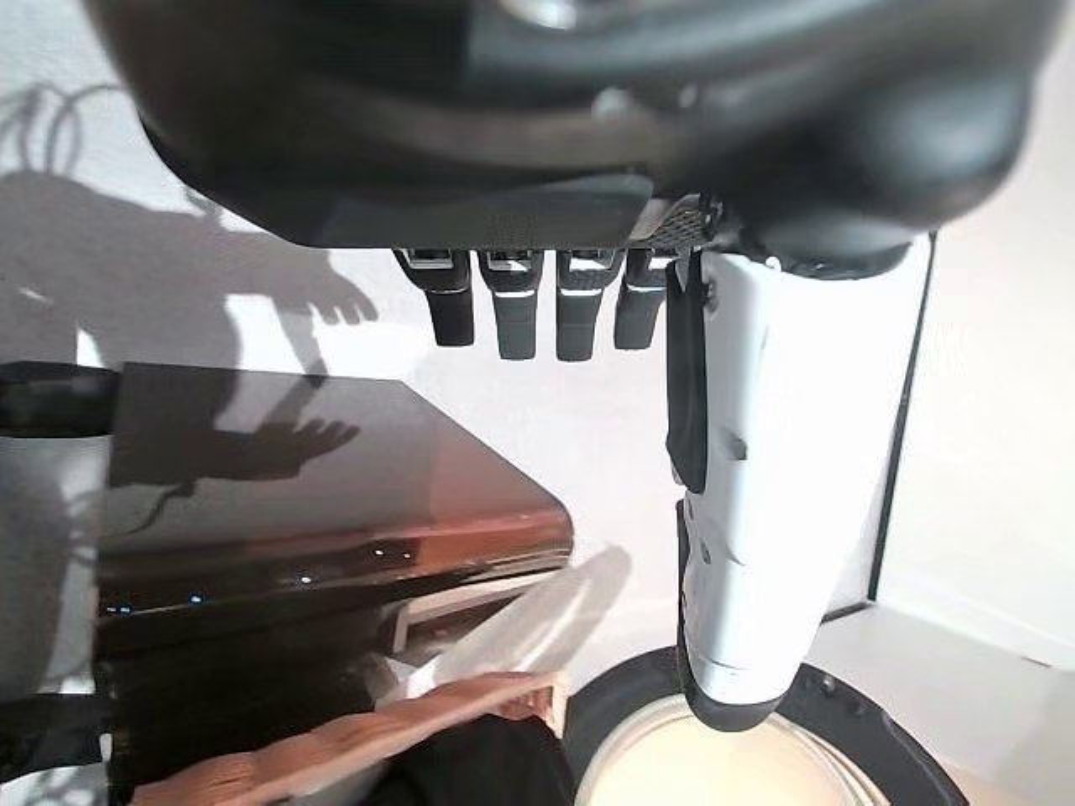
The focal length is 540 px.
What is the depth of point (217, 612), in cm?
25.9
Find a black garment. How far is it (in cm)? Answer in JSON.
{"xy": [491, 759], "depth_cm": 28.8}
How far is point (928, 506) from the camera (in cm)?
144.5
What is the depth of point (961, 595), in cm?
137.1
